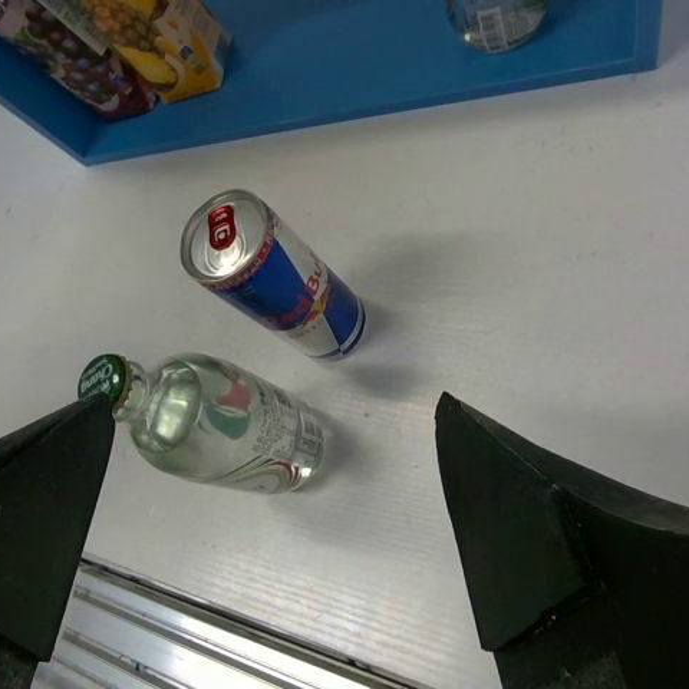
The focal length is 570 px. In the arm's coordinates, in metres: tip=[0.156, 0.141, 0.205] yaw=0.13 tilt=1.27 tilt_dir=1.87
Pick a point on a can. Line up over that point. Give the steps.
Can: pixel (240, 250)
Where the gripper would land: (460, 484)
Gap right in the picture ≈ -0.063 m
Gap up in the picture ≈ 0.102 m
Picture right, in the arm's axes = (cos(yaw), sin(yaw)) = (cos(0.13), sin(0.13)) = (0.992, 0.130)
Picture up, in the arm's axes = (-sin(yaw), cos(yaw)) = (-0.130, 0.992)
Move = gap right * picture right + gap up * picture up = -0.063 * (0.992, 0.130) + 0.102 * (-0.130, 0.992) = (-0.076, 0.093) m
Target = tip + move = (0.156, 0.141) + (-0.076, 0.093) = (0.080, 0.234) m
Length of the move = sqrt((-0.076)^2 + 0.093^2) = 0.120 m
Already lined up (within 0.02 m)? 0.120 >= 0.02, so no
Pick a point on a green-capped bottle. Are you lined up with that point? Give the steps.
Green-capped bottle: pixel (208, 422)
Where the gripper would land: (460, 484)
Gap right in the picture ≈ -0.084 m
Gap up in the picture ≈ 0.022 m
Picture right, in the arm's axes = (cos(yaw), sin(yaw)) = (cos(0.13), sin(0.13)) = (0.992, 0.130)
Picture up, in the arm's axes = (-sin(yaw), cos(yaw)) = (-0.130, 0.992)
Move = gap right * picture right + gap up * picture up = -0.084 * (0.992, 0.130) + 0.022 * (-0.130, 0.992) = (-0.086, 0.011) m
Target = tip + move = (0.156, 0.141) + (-0.086, 0.011) = (0.070, 0.152) m
Length of the move = sqrt((-0.086)^2 + 0.011^2) = 0.087 m
Lined up (within 0.02 m)? 0.087 >= 0.02, so no
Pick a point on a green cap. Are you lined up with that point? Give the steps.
Green cap: pixel (105, 373)
Where the gripper would land: (460, 484)
Gap right in the picture ≈ -0.103 m
Gap up in the picture ≈ 0.036 m
Picture right, in the arm's axes = (cos(yaw), sin(yaw)) = (cos(0.13), sin(0.13)) = (0.992, 0.130)
Picture up, in the arm's axes = (-sin(yaw), cos(yaw)) = (-0.130, 0.992)
Move = gap right * picture right + gap up * picture up = -0.103 * (0.992, 0.130) + 0.036 * (-0.130, 0.992) = (-0.107, 0.022) m
Target = tip + move = (0.156, 0.141) + (-0.107, 0.022) = (0.049, 0.163) m
Length of the move = sqrt((-0.107)^2 + 0.022^2) = 0.109 m
Lined up (within 0.02 m)? 0.109 >= 0.02, so no
